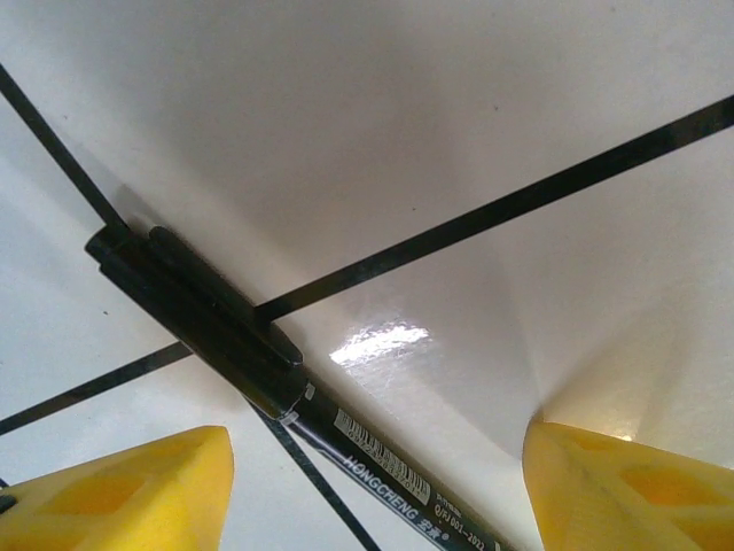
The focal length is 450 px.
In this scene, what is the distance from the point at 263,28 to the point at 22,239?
0.066 meters

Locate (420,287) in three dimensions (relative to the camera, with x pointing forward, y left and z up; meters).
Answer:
(0.079, -0.009, -0.001)

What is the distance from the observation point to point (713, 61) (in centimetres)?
5.7

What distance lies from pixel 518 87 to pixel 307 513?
0.108 m

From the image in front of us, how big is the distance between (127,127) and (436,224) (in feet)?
0.176

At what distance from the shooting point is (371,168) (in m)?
0.071

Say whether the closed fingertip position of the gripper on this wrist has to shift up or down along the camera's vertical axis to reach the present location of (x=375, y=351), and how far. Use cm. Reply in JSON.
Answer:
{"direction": "up", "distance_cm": 2.1}

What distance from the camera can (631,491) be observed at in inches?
2.48

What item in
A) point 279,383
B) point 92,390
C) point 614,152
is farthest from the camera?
point 92,390

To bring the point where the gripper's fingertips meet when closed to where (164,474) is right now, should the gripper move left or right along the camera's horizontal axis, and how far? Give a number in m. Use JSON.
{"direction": "left", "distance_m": 0.033}

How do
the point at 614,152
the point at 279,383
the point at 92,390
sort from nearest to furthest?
the point at 614,152 → the point at 279,383 → the point at 92,390

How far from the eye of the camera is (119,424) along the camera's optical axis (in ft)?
0.368

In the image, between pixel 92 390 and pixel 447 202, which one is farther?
pixel 92 390

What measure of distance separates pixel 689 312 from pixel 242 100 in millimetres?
79

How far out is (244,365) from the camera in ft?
0.277

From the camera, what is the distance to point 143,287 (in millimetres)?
79

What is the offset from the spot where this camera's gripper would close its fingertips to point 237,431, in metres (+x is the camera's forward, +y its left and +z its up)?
(0.012, 0.032, -0.001)

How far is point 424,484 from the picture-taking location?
95mm

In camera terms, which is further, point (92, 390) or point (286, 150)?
point (92, 390)

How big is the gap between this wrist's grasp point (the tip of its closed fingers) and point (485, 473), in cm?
2.5

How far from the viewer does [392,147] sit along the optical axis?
0.069 metres

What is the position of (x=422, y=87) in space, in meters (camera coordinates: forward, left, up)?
(0.064, -0.008, 0.027)

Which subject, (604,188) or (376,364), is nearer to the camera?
(604,188)

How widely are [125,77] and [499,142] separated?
2.32 inches

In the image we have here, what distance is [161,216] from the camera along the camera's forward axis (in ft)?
0.268

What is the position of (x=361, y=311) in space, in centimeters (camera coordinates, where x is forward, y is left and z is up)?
(8.4, 0.1, -0.6)

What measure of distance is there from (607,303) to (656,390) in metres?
0.021
